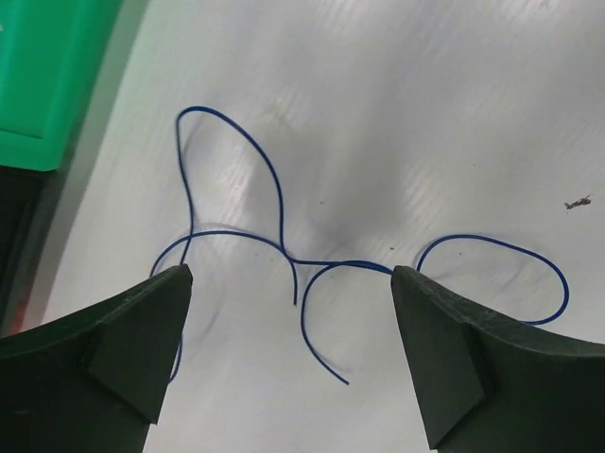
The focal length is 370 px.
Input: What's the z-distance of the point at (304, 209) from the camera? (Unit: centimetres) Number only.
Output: 19
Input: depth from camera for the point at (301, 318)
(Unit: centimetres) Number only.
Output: 21
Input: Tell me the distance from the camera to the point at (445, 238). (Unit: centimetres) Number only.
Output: 19
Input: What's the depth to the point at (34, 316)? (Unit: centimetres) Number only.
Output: 23
